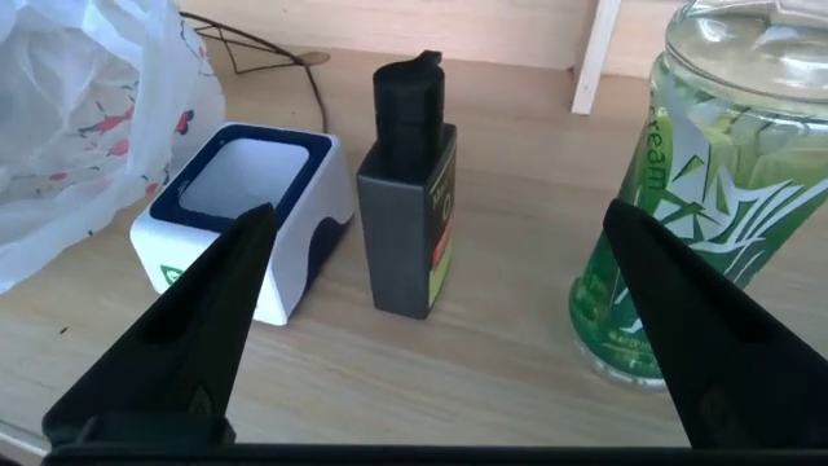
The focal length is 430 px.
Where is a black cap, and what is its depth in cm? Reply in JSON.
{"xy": [409, 109], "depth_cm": 17.4}
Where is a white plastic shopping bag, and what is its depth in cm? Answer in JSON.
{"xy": [78, 117], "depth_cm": 45.8}
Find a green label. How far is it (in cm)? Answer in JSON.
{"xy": [705, 221], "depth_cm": 14.3}
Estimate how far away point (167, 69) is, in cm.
33.8
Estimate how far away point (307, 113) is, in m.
0.455
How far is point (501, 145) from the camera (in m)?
0.391
